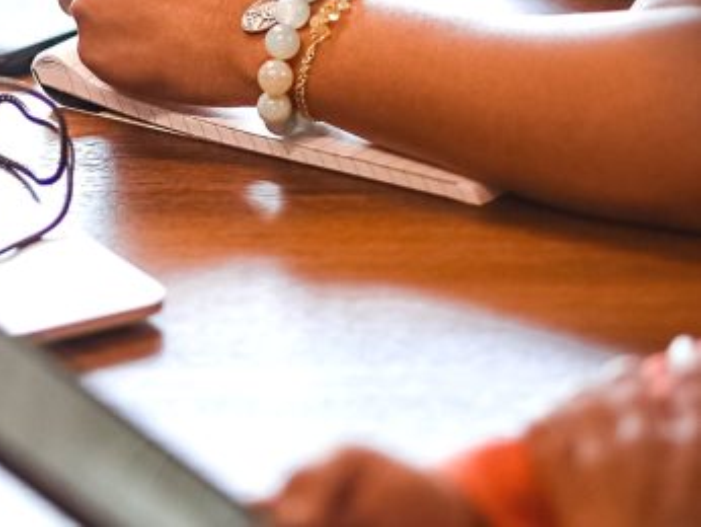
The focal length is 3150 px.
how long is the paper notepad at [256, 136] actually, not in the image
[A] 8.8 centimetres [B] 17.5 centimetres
B
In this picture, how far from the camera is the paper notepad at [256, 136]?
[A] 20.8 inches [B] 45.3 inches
B
